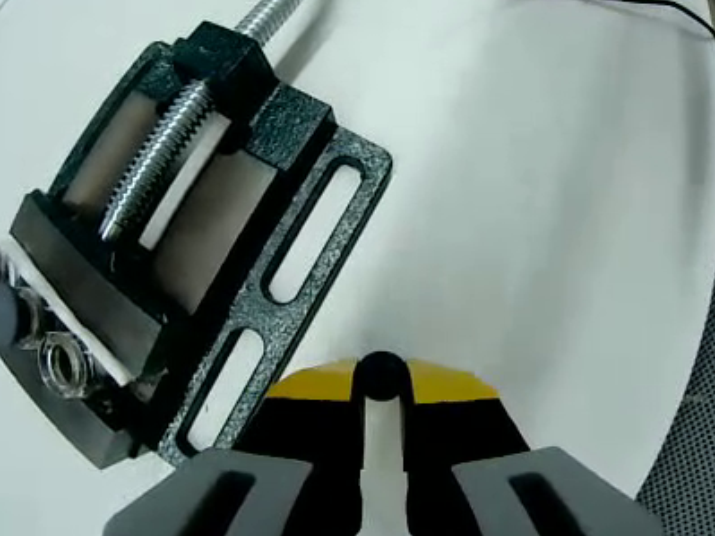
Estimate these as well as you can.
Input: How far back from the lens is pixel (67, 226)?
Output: 9.9 centimetres
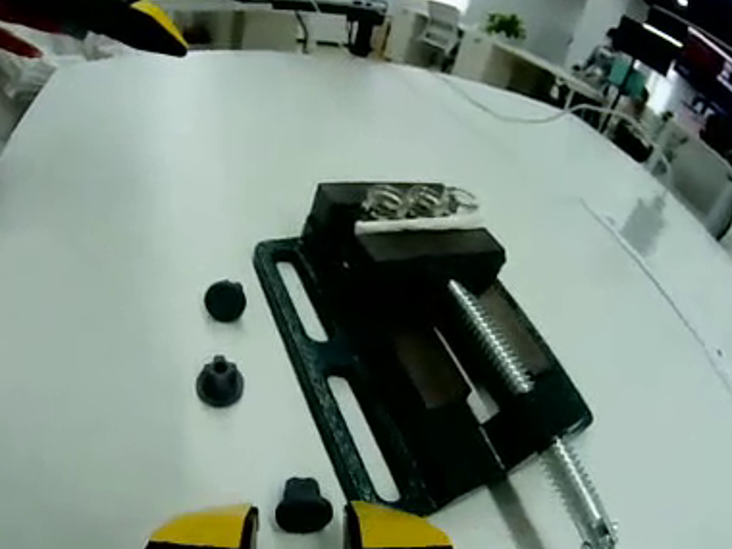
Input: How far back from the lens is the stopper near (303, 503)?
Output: 11.1 centimetres
